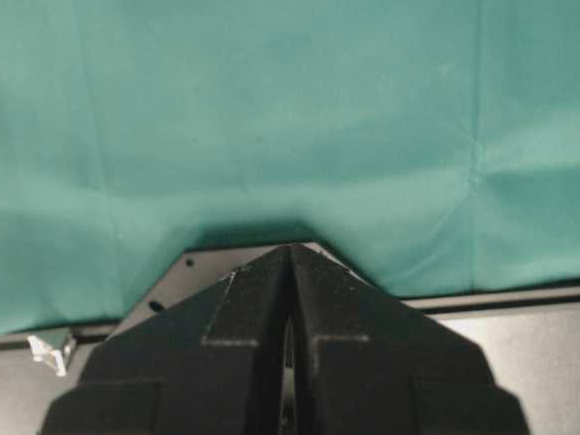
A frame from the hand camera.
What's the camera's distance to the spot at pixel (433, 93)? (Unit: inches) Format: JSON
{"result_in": 7.7}
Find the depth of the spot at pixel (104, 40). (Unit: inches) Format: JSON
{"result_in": 7.3}
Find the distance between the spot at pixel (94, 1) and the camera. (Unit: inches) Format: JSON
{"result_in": 7.1}
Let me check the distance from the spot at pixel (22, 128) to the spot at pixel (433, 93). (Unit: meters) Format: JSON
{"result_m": 0.124}
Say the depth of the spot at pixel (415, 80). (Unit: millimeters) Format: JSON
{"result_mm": 193}
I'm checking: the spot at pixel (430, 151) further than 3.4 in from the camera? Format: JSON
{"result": true}
